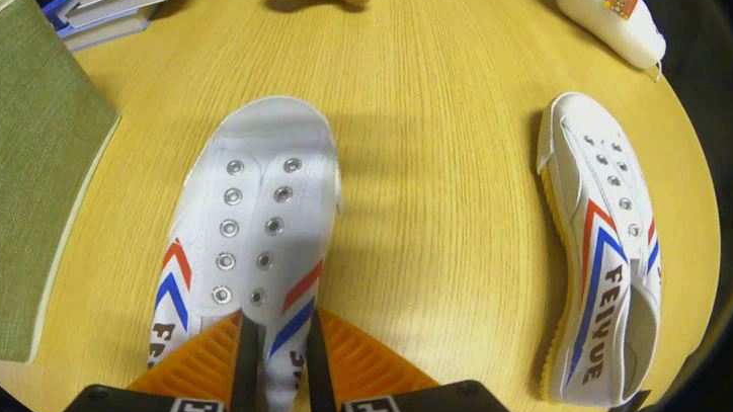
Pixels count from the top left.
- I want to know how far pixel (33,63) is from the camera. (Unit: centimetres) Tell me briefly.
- Approximately 11.2 cm.
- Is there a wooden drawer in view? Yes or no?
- no
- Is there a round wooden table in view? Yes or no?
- yes
